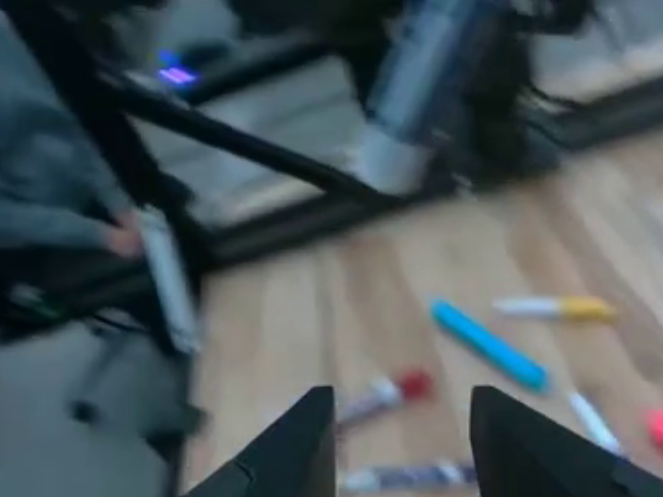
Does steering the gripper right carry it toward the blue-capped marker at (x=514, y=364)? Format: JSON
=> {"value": true}
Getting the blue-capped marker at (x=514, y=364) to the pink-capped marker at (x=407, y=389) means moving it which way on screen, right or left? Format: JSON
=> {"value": "left"}
